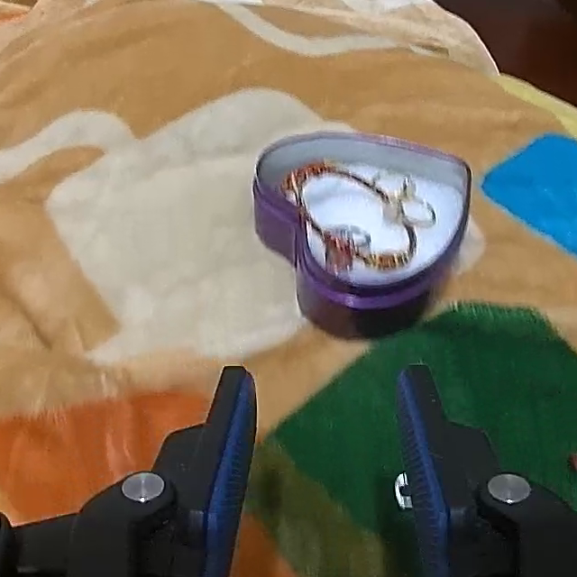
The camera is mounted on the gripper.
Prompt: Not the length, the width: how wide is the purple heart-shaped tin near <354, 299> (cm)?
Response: ~9.3 centimetres

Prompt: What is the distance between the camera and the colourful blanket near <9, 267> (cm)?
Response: ~22.3 centimetres

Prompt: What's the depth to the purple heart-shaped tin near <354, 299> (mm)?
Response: ~210 millimetres

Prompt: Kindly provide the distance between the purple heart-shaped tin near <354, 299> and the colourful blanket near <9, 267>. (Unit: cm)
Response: ~15.6 centimetres

